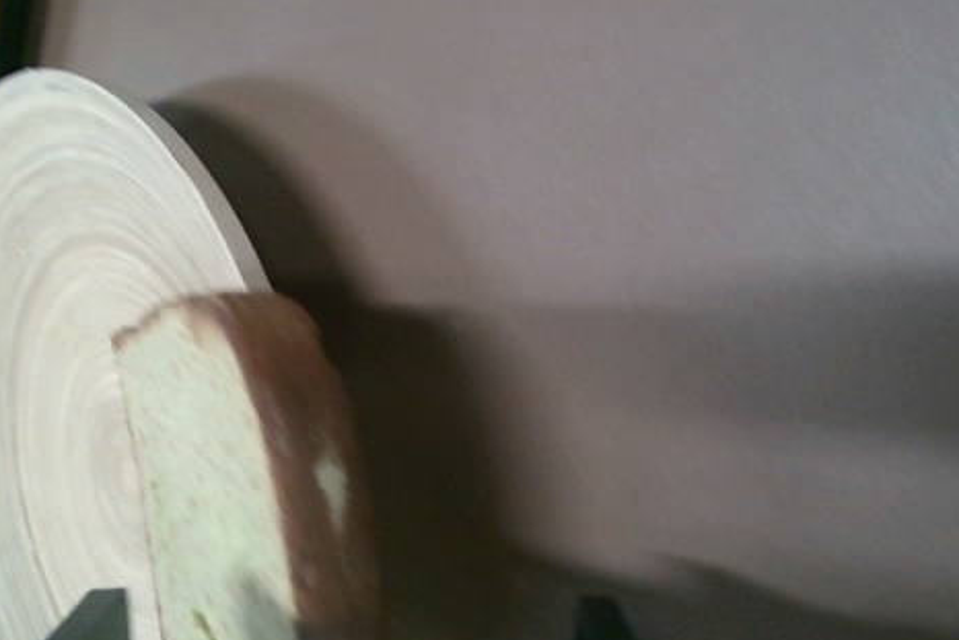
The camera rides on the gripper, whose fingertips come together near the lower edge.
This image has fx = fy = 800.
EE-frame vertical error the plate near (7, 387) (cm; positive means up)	0.8
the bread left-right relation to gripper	left
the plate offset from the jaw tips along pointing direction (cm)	20.9
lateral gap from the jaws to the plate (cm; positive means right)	-17.6
